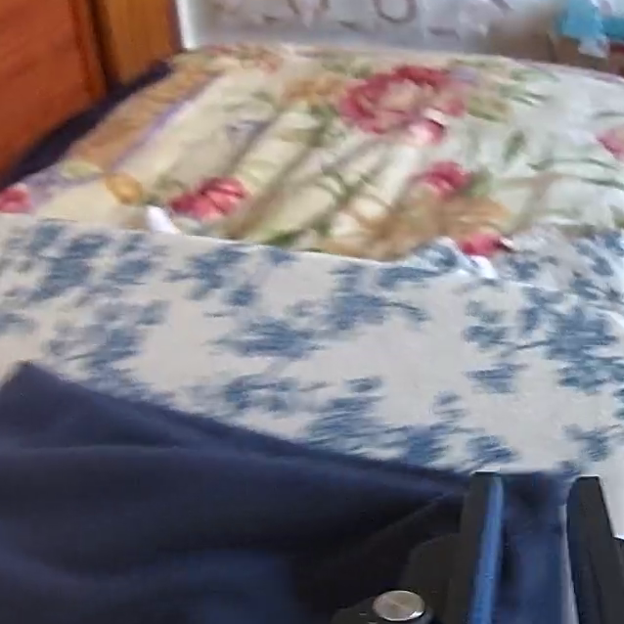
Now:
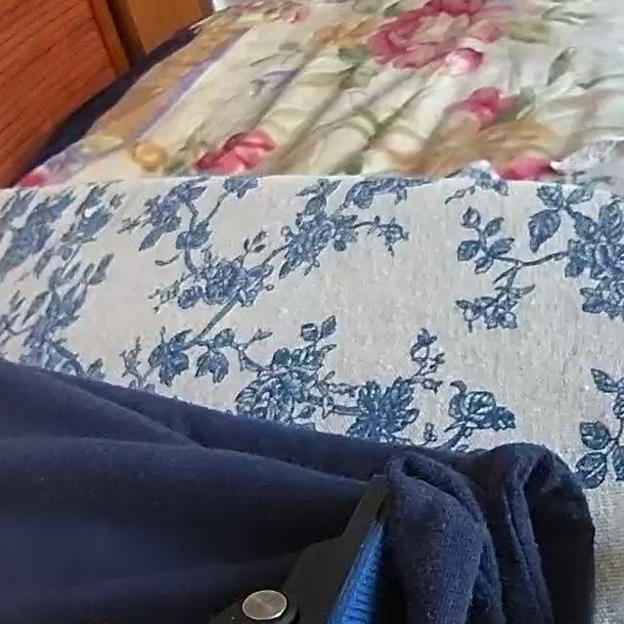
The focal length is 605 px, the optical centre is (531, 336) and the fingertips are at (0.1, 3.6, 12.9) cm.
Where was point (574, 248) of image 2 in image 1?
[552, 339]
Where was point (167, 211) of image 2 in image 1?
[211, 269]
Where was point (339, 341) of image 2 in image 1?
[381, 395]
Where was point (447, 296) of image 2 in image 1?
[457, 367]
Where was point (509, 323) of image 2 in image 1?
[505, 390]
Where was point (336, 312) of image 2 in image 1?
[376, 372]
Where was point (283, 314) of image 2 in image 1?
[332, 370]
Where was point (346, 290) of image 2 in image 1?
[384, 357]
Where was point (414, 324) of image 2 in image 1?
[434, 385]
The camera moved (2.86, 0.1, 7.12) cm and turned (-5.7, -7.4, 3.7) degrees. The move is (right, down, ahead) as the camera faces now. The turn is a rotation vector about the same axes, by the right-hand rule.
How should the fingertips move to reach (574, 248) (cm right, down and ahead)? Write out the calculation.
Match in image 1: (552, 339)
Lens distortion: small
Without the rotation = (552, 339) rotated by (5.7, 7.4, -3.7) degrees = (630, 274)
Shift in x = 630 - 574 = 56 px
Pixels from centre = 630 - 531 = 99 px
Depth = (focal length * move right - pixels from centre * move ahead) / shift = (605 * 2.86 - 99 * 7.12) / 56 = (1730.3 - 704.88) / 56 = 1025.42 / 56 = 18.3 cm
Right of the camera = (x - centre x) * depth / focal length = (574 - 531) * 18.3 / 605 = 1.3 cm
Down from the camera = (y - centre y) * depth / focal length = (248 - 336) * 18.3 / 605 = -2.7 cm
From the fingertips = (right, down, depth) - fingertips = (1.3, -2.7, 18.3) - (0.1, 3.6, 12.9) = (1.2, -6.3, 5.4) cm
Between the fingers? no
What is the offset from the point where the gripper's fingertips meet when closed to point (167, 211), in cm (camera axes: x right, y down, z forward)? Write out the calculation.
Match in image 1: (211, 269)
Lens distortion: too large to triangulate
Estimated depth: about 23.1 cm
Right of the camera: about -16.3 cm
Down from the camera: about -5.6 cm
From the fingertips = (right, down, depth) - fingertips = (-16.3, -5.6, 23.1) - (0.1, 3.6, 12.9) = (-16.4, -9.2, 10.2) cm
Between the fingers? no
